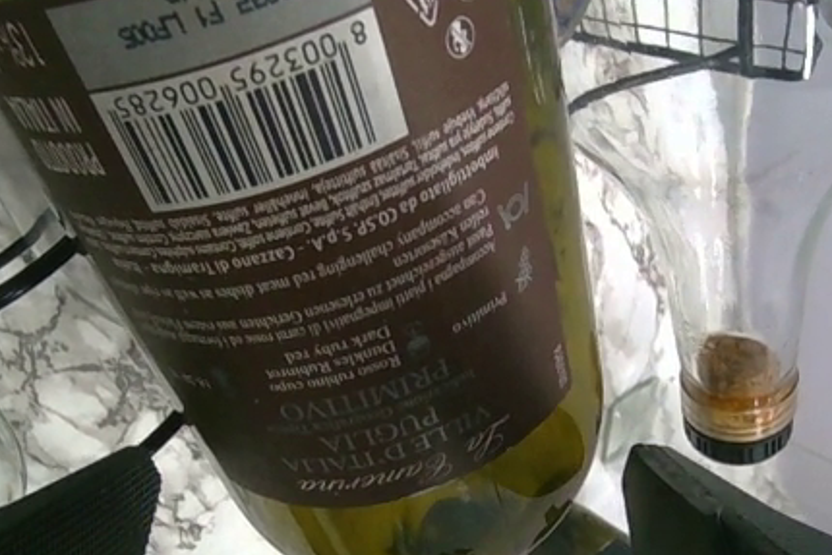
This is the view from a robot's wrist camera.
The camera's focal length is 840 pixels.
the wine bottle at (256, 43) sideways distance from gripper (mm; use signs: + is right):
-9
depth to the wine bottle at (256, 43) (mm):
78
